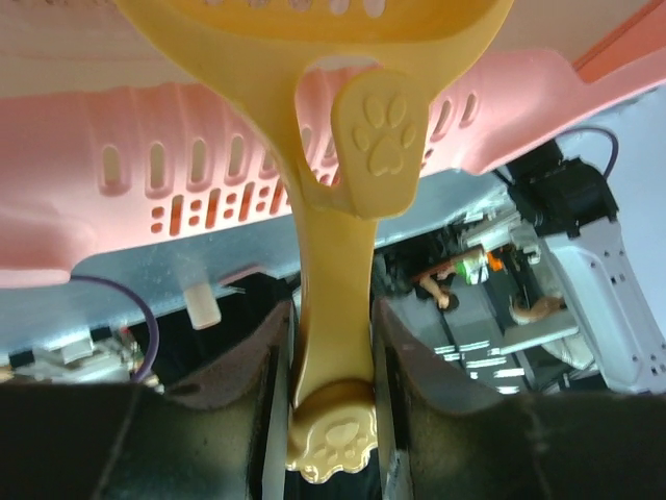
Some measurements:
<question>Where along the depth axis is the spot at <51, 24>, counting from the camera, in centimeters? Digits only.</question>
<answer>15.4</answer>
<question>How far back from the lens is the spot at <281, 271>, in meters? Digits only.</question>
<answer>0.814</answer>
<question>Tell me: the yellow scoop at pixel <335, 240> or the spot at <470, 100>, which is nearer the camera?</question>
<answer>yellow scoop at pixel <335, 240></answer>
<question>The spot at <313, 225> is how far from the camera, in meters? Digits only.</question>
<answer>0.103</answer>
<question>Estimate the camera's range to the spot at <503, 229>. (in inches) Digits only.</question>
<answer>57.3</answer>
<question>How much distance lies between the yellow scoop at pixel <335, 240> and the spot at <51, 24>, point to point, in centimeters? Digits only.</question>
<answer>14.5</answer>
